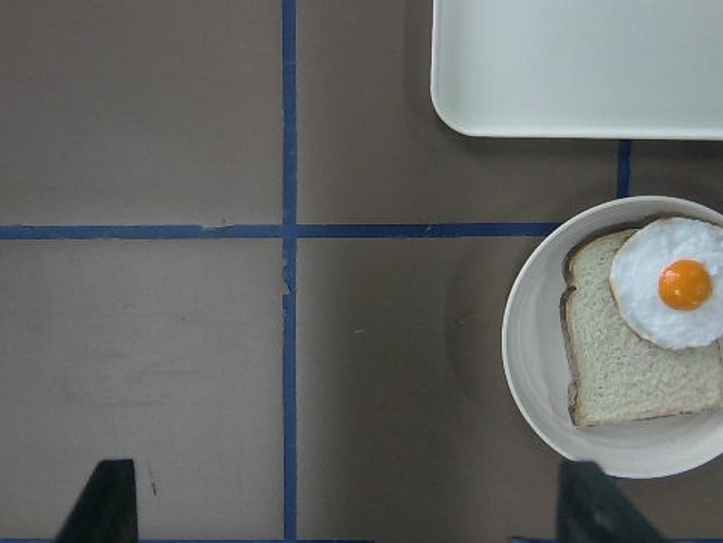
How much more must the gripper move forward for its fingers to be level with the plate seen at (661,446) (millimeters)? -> about 323 millimeters
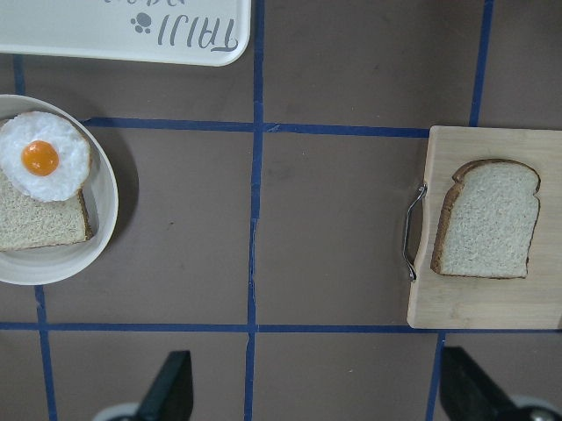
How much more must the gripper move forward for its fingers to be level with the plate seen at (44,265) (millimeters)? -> about 282 millimeters
